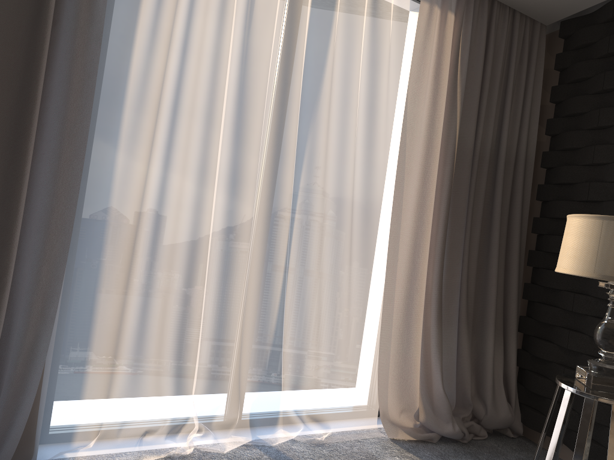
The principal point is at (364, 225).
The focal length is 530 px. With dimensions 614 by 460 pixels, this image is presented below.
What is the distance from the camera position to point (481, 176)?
3067 millimetres

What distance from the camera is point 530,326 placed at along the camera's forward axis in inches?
122

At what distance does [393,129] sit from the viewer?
2790 millimetres

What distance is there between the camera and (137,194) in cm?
208

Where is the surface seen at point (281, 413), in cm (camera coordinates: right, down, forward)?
(-39, 89, 247)

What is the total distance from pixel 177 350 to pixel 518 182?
212 centimetres

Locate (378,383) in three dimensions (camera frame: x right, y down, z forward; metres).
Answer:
(0.07, 0.84, 2.79)

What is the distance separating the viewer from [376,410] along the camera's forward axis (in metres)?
2.86

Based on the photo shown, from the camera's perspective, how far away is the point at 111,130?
206 centimetres

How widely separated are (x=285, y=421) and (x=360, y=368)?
0.47 meters

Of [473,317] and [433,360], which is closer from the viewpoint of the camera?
[433,360]

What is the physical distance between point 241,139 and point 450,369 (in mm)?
1651

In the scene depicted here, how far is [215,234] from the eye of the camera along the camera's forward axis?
235 cm

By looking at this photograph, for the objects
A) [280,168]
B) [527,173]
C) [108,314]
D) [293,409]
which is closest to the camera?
[108,314]

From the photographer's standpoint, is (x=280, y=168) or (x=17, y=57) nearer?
(x=17, y=57)

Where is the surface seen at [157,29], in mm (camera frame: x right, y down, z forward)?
(-820, -774, 2090)

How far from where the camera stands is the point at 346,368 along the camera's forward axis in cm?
272

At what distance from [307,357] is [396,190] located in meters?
0.97

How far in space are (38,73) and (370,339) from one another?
6.18 ft

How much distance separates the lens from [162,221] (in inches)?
85.2

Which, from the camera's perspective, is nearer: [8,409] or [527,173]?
[8,409]

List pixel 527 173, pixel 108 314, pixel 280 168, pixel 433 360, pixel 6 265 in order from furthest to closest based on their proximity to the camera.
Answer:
pixel 527 173
pixel 433 360
pixel 280 168
pixel 108 314
pixel 6 265

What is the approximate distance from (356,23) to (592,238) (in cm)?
152
